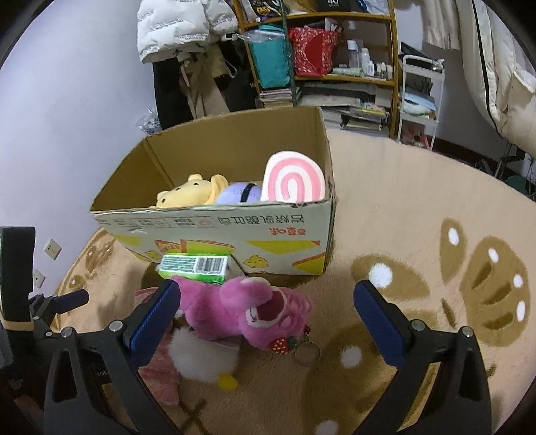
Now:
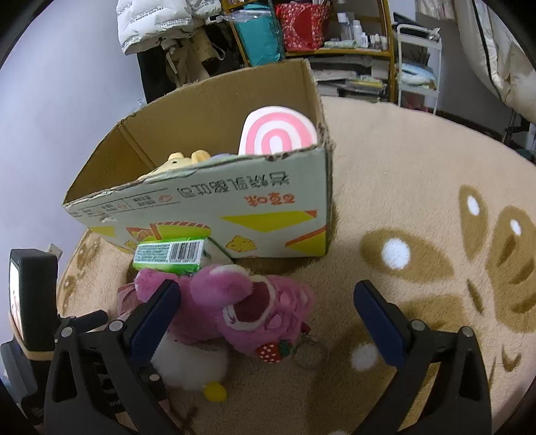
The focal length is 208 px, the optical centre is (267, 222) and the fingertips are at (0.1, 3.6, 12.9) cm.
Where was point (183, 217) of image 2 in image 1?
[213, 237]
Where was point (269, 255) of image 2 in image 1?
[276, 272]
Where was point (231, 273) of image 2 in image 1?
[259, 282]
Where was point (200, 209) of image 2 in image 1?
[231, 233]
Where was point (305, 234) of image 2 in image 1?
[308, 257]
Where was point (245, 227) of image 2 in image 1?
[262, 249]
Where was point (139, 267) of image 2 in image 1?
[166, 275]
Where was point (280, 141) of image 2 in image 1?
[295, 184]
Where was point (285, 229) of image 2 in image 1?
[294, 252]
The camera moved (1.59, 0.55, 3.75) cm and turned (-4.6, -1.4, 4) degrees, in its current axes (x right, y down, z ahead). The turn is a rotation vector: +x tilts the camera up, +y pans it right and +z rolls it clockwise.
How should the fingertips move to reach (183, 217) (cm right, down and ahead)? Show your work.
Match in image 1: (213, 237)
Lens distortion: too large to triangulate
Depth by eye ≈ 12.3 cm
Right of the camera ≈ -5.3 cm
Down from the camera ≈ -0.3 cm
Offset = (right, down, depth) - fingertips = (-5.3, -0.3, 12.3) - (0.1, 3.6, 12.9) = (-5.4, -3.9, -0.6) cm
Between the fingers? no
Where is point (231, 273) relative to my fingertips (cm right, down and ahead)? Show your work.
Match in image 1: (259, 282)
Lens distortion: small
With the camera's turn undone = (259, 282) rotated by (4.6, 1.4, -4) degrees = (268, 265)
Shift in x = 268 - 231 = 37 px
Pixels from centre = 268 - 267 = 1 px
Depth = (focal length * move right - pixels from centre * move ahead) / shift = (208 * 1.59 - 1 * 3.75) / 37 = (330.72 - 3.75) / 37 = 326.97 / 37 = 8.8 cm
Right of the camera = (x - centre x) * depth / focal length = (231 - 267) * 8.8 / 208 = -1.5 cm
Down from the camera = (y - centre y) * depth / focal length = (273 - 222) * 8.8 / 208 = 2.2 cm
Offset = (right, down, depth) - fingertips = (-1.5, 2.2, 8.8) - (0.1, 3.6, 12.9) = (-1.6, -1.4, -4.1) cm
Between the fingers? no
